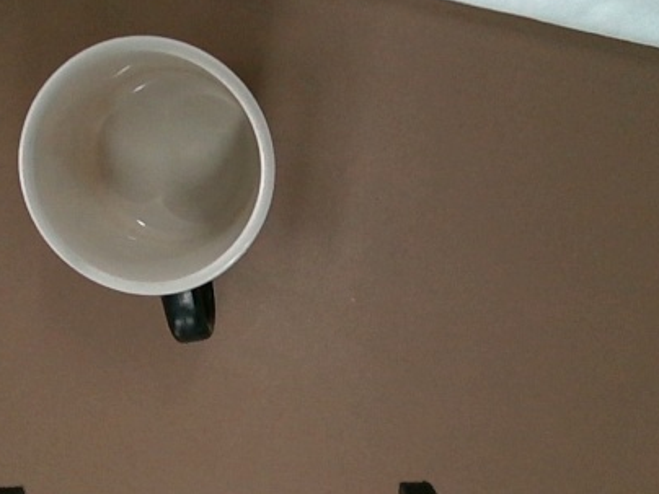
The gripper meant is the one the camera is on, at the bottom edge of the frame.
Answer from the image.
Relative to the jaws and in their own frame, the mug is 4.2 centimeters to the left, 9.0 centimeters up and 16.6 centimeters forward.
